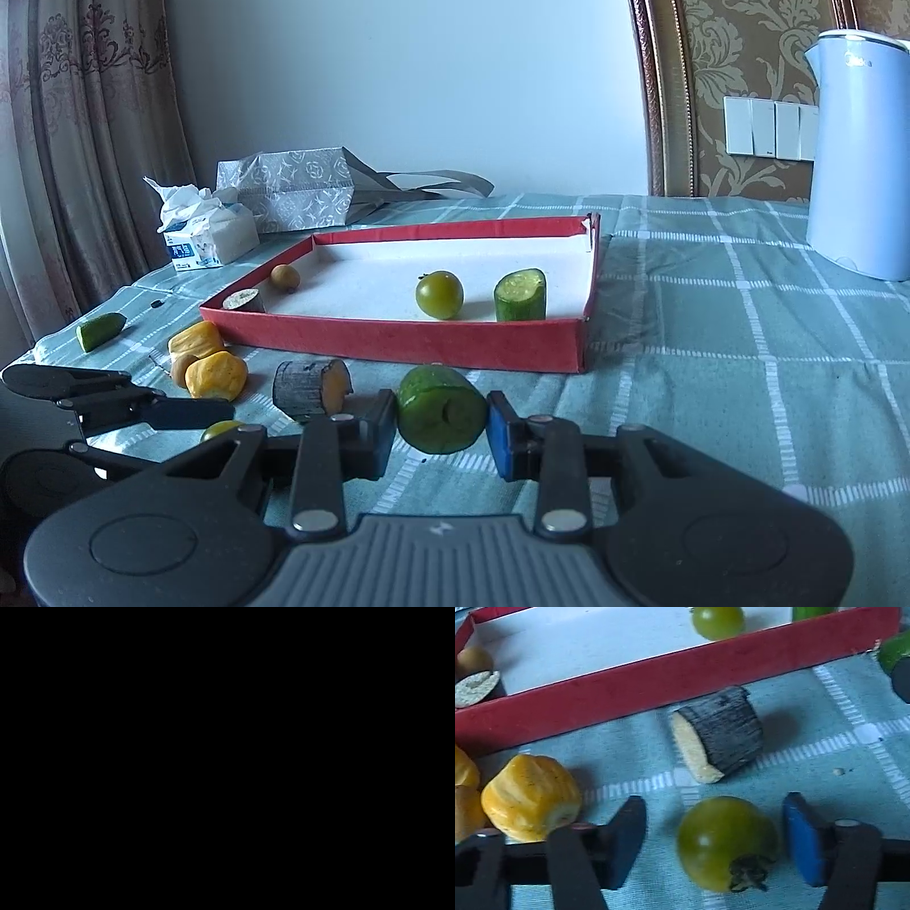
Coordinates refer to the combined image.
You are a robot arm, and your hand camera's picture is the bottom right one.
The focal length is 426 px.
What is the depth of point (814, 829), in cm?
10.2
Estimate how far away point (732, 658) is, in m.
0.230
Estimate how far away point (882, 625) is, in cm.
25.1
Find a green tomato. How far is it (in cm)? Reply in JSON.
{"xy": [726, 843], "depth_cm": 12.2}
